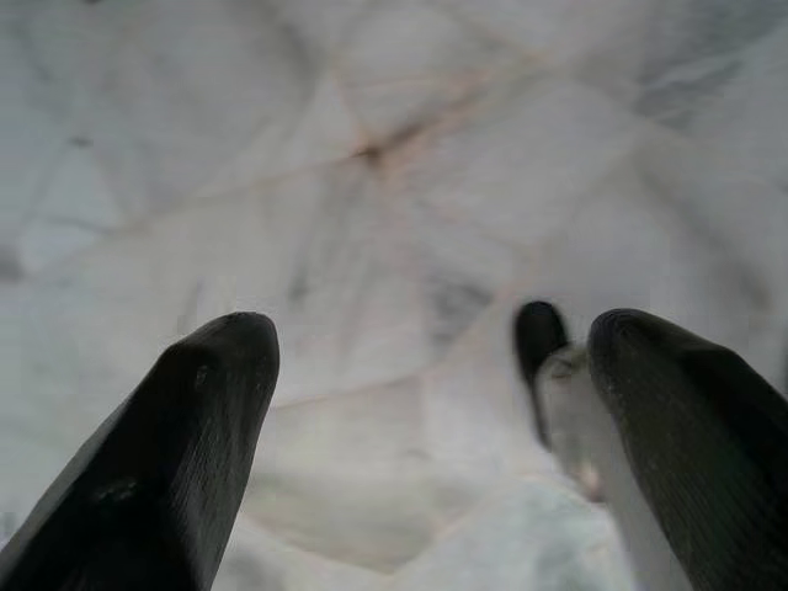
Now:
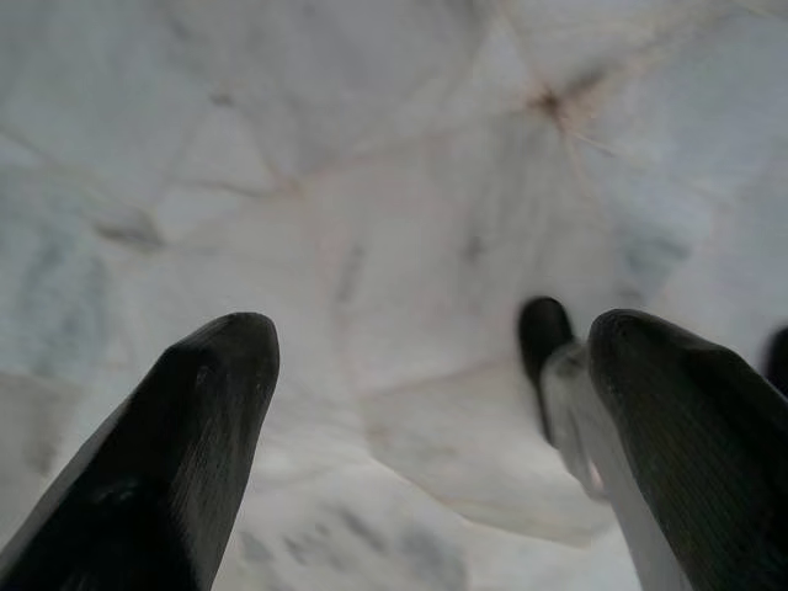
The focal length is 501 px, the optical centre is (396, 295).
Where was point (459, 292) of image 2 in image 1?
[286, 331]
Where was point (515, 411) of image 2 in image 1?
[334, 445]
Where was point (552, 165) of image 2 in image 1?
[372, 213]
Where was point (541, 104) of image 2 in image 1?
[363, 154]
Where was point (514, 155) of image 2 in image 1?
[337, 203]
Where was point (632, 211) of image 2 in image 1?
[442, 258]
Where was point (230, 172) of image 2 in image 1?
[91, 209]
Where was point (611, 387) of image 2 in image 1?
on the gripper
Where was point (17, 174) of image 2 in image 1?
out of view
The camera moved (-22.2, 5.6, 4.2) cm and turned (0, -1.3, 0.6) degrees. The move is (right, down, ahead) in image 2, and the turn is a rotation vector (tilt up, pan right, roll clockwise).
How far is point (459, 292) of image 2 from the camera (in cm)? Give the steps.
Same point in image 1: (286, 331)
Lens distortion: small
With the camera's turn undone = (286, 331) rotated by (0, 1.3, -0.6) degrees = (298, 332)
Parallax in x = 298 − 459 = -161 px
Pixels from centre = 298 − 396 = -98 px
Depth = (focal length × move right − pixels from centre × move ahead) ÷ parallax = (501 × (-22.2) − (-98) × 4.2) ÷ (-161) = (-11122.2 − (-411.6)) ÷ (-161) = -10710.6 ÷ (-161) = 66.5 cm
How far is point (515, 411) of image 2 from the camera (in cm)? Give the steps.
Same point in image 1: (334, 445)
Lens distortion: small
With the camera's turn undone = (334, 445) rotated by (0, 1.3, -0.6) degrees = (347, 445)
Parallax in x = 347 − 515 = -168 px
Pixels from centre = 347 − 396 = -49 px
Depth = (focal length × move right − pixels from centre × move ahead) ÷ parallax = (501 × (-22.2) − (-49) × 4.2) ÷ (-168) = (-11122.2 − (-205.8)) ÷ (-168) = -10916.4 ÷ (-168) = 65.0 cm
